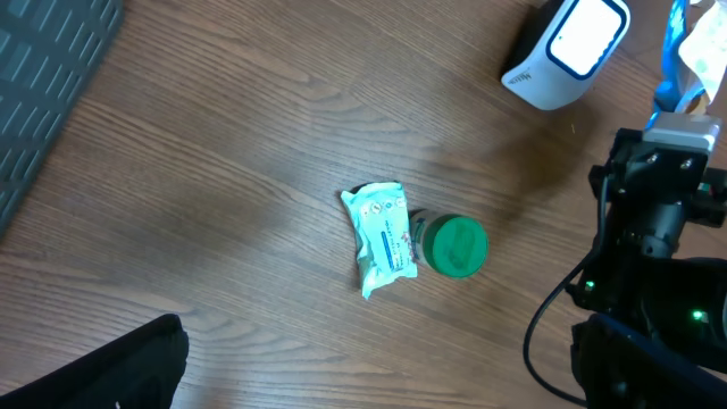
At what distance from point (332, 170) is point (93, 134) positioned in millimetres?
243

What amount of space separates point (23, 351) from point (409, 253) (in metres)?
0.40

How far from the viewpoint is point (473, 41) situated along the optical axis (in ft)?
1.53

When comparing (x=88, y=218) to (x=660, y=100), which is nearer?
(x=660, y=100)

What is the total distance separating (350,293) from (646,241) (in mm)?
299

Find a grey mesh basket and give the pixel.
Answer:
[46,68]

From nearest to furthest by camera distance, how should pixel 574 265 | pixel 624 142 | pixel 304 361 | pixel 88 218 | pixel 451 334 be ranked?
pixel 624 142
pixel 88 218
pixel 304 361
pixel 451 334
pixel 574 265

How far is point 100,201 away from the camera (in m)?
0.37

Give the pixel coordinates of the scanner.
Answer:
(565, 51)

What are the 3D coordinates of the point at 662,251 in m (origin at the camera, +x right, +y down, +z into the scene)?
(0.253, 0.039, 0.309)

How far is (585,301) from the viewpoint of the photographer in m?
0.34

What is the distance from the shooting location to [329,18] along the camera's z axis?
1.371ft

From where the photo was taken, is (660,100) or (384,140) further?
(384,140)

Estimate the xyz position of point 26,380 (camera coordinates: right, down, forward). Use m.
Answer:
(-0.332, 0.172, 0.360)

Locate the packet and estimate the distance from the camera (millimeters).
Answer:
(381, 236), 417 millimeters

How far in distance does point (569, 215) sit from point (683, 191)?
9.06 inches

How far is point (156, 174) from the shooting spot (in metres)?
0.38

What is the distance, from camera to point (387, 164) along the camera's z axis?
447 mm

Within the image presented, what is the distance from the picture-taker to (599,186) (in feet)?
1.12

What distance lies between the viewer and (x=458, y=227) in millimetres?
383
